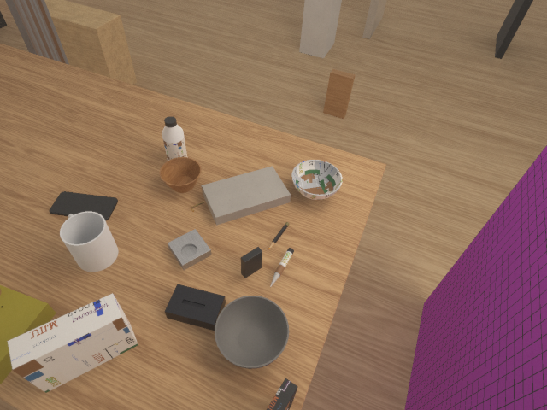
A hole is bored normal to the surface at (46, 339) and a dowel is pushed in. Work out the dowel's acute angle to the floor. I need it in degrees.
90°
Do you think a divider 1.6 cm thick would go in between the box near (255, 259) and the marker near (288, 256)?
Yes
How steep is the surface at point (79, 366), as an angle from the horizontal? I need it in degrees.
90°
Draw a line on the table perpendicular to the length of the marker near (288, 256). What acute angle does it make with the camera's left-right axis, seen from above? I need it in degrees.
23°
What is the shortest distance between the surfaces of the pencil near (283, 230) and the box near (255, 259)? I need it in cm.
4.2 cm
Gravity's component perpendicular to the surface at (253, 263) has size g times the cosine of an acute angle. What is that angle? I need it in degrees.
90°
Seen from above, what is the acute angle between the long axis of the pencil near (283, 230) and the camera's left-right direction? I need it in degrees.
59°
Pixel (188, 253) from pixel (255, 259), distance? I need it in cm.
16.0 cm
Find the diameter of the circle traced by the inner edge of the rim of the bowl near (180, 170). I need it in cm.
9.9 cm
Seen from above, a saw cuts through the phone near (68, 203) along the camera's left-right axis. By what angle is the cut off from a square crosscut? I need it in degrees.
87°
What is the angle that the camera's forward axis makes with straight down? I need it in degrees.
41°
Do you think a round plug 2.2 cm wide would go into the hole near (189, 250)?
Yes
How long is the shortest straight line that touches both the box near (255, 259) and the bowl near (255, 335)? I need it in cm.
6.8 cm
